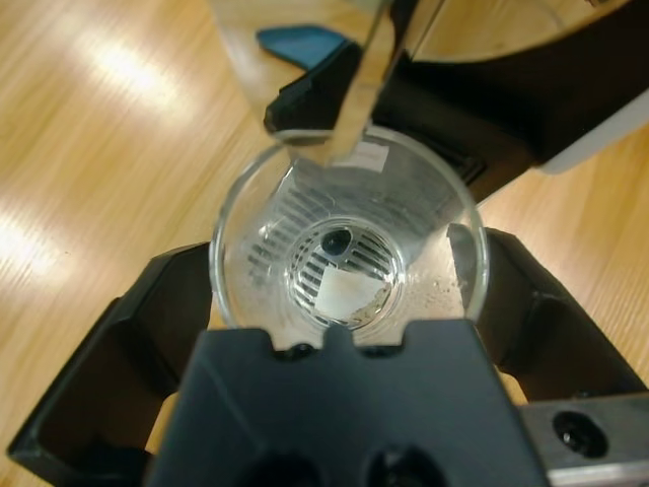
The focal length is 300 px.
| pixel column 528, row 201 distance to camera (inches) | 7.6 |
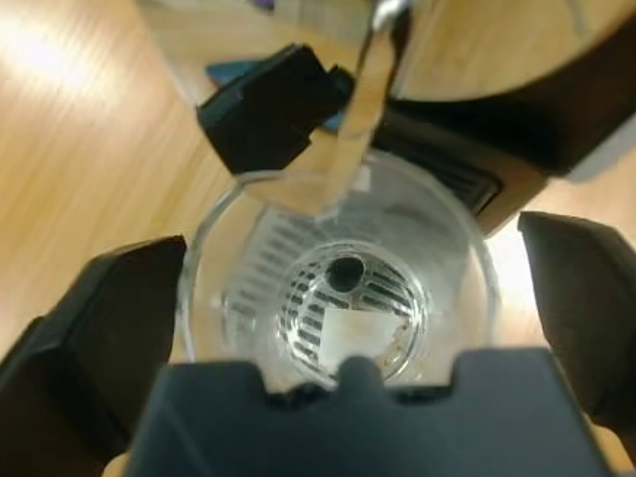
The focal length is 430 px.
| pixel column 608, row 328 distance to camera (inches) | 3.0 |
